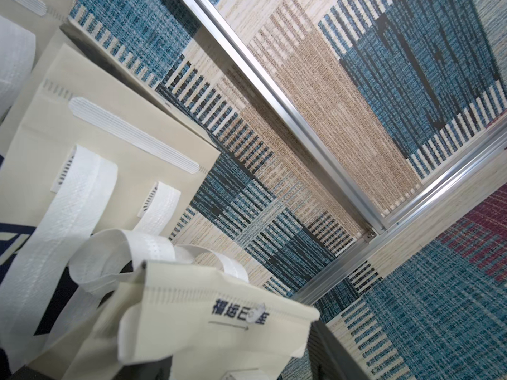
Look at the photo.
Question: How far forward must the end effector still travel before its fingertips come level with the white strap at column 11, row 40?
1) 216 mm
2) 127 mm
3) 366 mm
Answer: 2

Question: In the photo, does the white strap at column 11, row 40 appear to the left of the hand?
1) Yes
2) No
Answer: 1

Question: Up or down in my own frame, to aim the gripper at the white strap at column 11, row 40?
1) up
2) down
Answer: 1

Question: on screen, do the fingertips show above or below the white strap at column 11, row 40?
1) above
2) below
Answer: 2

